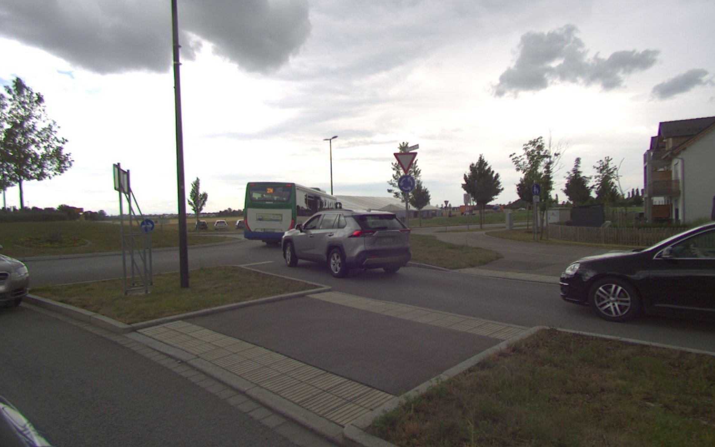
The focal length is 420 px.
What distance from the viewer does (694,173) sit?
3168 cm

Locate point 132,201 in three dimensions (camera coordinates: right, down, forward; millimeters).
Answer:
(-4709, -454, 8748)

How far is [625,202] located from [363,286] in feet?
70.5

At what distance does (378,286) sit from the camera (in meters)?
8.84

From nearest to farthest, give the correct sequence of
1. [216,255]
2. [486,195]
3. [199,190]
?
1. [216,255]
2. [486,195]
3. [199,190]

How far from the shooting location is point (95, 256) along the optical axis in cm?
1573

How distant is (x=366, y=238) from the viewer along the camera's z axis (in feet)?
30.8

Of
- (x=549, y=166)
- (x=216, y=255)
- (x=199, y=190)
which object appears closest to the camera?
(x=216, y=255)

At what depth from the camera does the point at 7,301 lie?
7.33 m

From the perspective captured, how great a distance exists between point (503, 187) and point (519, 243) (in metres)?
19.8

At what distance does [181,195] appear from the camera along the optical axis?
8459mm

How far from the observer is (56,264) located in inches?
524

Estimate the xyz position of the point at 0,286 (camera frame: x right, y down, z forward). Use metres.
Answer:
(-5.75, 0.99, 6.74)

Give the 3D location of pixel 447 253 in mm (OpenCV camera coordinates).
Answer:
(3560, 1163, 16363)

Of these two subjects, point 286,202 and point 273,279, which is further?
point 286,202

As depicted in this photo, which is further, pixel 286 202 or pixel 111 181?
pixel 286 202

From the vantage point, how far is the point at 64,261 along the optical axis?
1436 cm

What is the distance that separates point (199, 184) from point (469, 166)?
92.2 feet

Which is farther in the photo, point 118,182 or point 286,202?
point 286,202

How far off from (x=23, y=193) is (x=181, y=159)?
70.9 ft

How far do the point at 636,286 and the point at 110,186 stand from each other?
8.52m

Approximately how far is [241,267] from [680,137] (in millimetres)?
40619

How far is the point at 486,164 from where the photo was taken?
3872 centimetres
